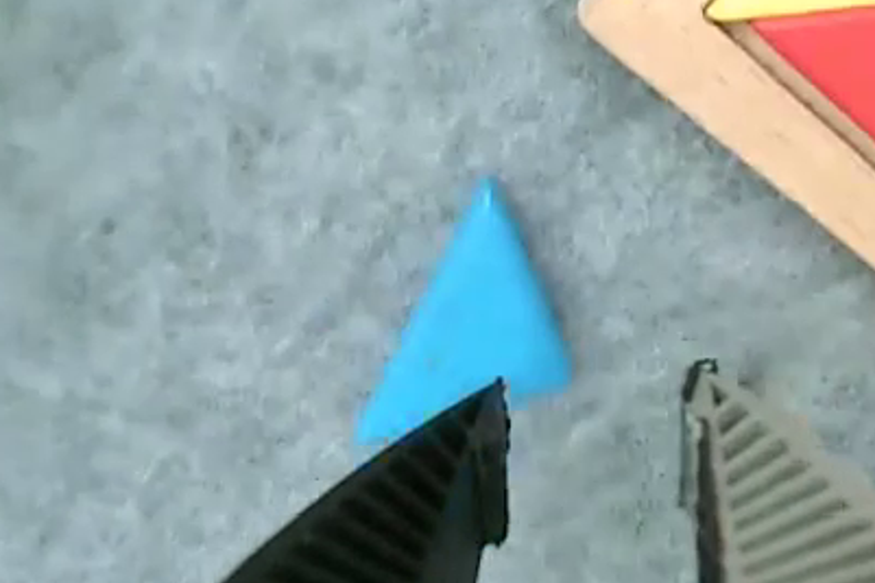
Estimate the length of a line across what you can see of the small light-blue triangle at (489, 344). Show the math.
True size ≈ 2.7 cm
Endpoints: (416, 307), (566, 383)
Size in pixels = √((566 - 416)² + (383 - 307)²) = 168 px
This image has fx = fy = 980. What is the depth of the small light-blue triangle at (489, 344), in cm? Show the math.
Depth = focal length × true size / size in pixels = 980 × 2.7 / 168 = 15.8 cm
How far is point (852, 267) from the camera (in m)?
0.149
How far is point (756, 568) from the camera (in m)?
0.091
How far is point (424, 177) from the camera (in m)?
0.133
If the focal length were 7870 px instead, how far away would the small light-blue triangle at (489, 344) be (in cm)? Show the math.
Depth = focal length × true size / size in pixels = 7870 × 2.7 / 168 = 126.5 cm
